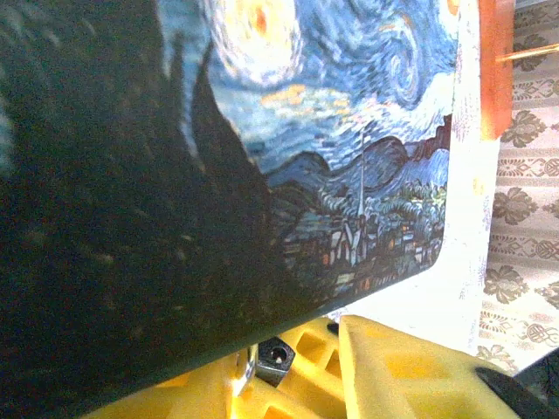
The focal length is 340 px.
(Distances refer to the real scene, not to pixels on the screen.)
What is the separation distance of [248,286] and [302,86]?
0.137ft

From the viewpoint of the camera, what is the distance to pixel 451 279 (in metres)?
0.423

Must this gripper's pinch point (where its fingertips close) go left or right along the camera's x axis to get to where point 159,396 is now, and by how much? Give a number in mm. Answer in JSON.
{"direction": "left", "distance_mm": 23}

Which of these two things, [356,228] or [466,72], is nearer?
[356,228]

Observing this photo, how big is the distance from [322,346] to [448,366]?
7.4 cm

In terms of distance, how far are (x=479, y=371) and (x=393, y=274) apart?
0.048 meters

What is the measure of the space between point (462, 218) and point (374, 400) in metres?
0.437

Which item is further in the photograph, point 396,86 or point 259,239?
point 396,86

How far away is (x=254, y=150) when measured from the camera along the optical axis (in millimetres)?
62

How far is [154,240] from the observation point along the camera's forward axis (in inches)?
1.92

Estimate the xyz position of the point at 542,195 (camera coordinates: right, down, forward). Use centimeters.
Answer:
(44.5, -2.6, 57.5)

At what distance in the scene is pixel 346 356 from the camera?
0.085 metres

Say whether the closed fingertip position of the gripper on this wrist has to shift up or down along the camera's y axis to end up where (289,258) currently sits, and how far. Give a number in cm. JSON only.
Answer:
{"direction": "up", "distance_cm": 2.4}

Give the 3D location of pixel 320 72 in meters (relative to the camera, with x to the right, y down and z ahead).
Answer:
(0.008, -0.030, 0.074)

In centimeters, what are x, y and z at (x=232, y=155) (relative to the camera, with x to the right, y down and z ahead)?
(-0.8, -0.9, 5.8)

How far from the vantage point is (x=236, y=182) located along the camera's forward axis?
2.32 inches

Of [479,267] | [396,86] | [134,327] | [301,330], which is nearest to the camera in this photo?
[134,327]

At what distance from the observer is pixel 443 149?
0.135 m

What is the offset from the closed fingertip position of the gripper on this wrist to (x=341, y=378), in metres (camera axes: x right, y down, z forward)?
(0.020, 0.029, 0.033)

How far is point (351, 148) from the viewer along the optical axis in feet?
0.281

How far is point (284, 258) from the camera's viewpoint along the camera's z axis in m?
0.070

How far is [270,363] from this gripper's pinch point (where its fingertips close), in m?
0.026

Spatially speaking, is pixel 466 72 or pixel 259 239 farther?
pixel 466 72

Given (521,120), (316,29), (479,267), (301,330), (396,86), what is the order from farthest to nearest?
(521,120), (479,267), (301,330), (396,86), (316,29)

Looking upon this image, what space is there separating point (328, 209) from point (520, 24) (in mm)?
773

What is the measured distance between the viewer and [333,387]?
12.1cm
